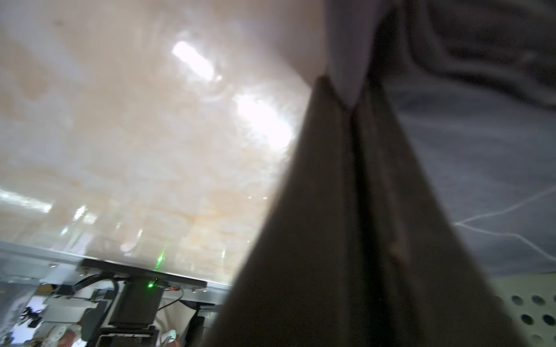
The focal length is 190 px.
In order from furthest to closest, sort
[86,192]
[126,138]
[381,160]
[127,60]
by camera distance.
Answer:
[86,192], [126,138], [127,60], [381,160]

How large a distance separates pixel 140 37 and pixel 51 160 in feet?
0.383

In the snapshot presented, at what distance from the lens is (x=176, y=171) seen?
137mm

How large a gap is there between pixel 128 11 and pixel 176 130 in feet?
0.171

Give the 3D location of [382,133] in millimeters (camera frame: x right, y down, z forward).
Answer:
(36, -12, 67)

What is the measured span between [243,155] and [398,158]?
87 millimetres

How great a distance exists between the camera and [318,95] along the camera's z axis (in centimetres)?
7.6

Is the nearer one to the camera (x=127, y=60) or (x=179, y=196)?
(x=127, y=60)

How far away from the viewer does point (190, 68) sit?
8.9 centimetres

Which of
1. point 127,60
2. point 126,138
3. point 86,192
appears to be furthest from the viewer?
point 86,192

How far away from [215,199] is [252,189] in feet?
0.114

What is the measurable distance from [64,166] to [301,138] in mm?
169

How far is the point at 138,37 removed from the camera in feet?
0.263

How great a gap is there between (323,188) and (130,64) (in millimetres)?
99

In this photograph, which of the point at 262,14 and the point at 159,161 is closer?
the point at 262,14

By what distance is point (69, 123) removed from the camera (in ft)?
0.361

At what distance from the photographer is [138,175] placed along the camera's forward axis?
140mm

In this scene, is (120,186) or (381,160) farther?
(120,186)

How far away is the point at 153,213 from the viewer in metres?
0.178

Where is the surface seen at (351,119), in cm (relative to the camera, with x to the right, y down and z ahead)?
(2.8, -1.8, 7.4)

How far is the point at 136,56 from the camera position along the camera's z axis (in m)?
0.085

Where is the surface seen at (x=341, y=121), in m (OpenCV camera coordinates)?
(0.023, -0.017, 0.072)

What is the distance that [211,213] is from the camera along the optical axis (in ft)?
0.587
